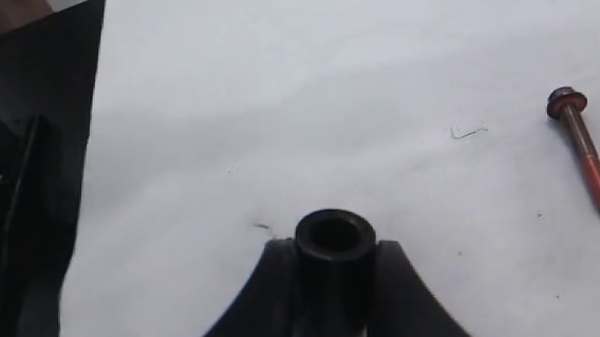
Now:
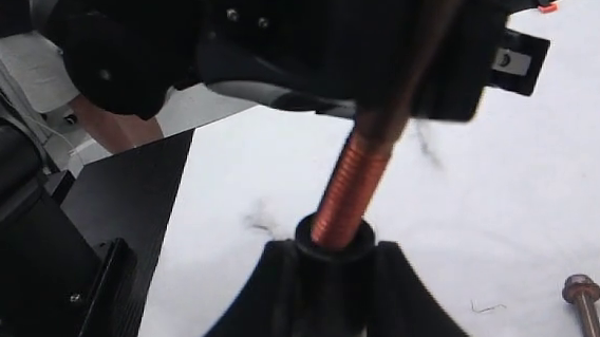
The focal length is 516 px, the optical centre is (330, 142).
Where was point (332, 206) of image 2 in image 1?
moved
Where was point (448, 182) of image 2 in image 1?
[409, 20]
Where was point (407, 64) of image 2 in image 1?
moved
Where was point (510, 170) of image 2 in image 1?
[474, 1]
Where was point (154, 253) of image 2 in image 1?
[82, 127]
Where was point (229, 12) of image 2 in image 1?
moved
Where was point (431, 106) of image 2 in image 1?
moved
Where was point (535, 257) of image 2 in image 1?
[511, 80]
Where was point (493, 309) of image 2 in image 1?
[474, 133]
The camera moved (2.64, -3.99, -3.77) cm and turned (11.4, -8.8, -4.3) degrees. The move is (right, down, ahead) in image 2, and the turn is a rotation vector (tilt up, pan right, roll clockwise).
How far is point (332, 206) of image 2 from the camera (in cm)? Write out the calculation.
In image 1: it moved, so can't triangulate
Depth by eye ≈ 10.5 cm
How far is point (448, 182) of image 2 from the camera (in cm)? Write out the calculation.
In image 1: (409, 20)
Lens distortion: small
Without the rotation = (409, 20) rotated by (-11.4, 8.8, 4.3) degrees = (495, 132)
Disparity in y = 132 − 182 = -50 px
Pixels from centre = 132 − 142 = -10 px
Depth = (focal length × move down − pixels from centre × move ahead) ÷ disparity = (516 × (-3.99) − (-10) × (-3.77)) ÷ (-50) = (-2058.84 − 37.7) ÷ (-50) = -2096.54 ÷ (-50) = 41.9 cm
